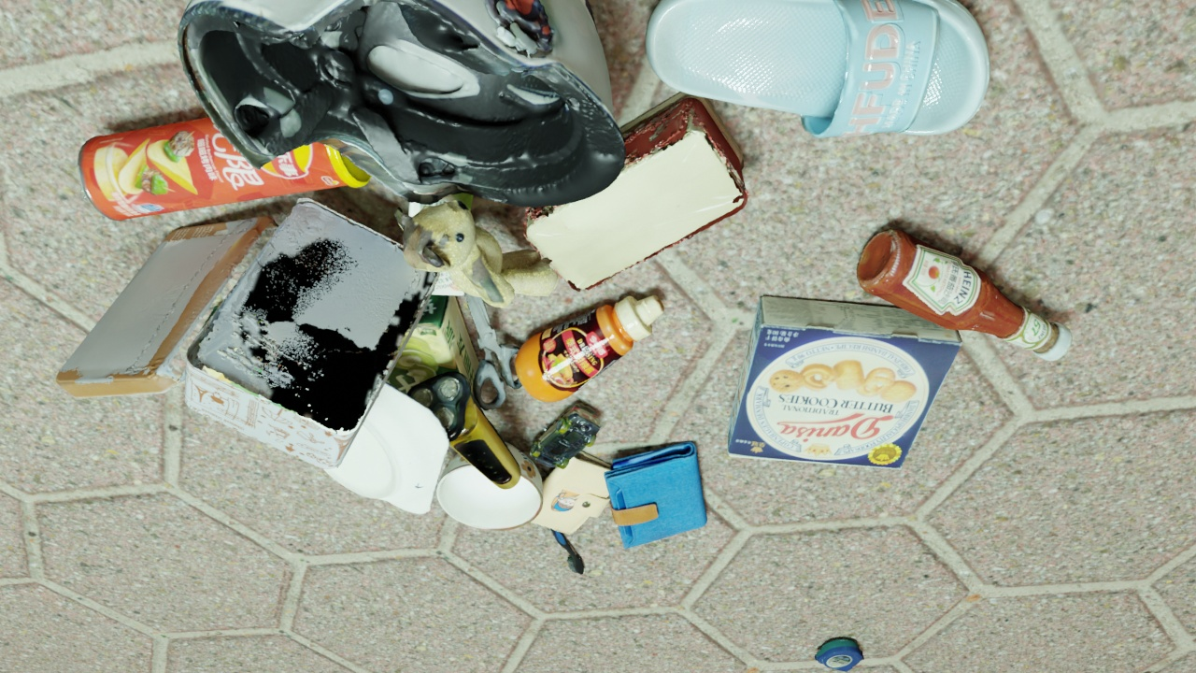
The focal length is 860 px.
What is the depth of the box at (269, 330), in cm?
67.6
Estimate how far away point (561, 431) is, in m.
0.885
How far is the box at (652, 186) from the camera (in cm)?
67.6
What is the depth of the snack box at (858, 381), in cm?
82.9
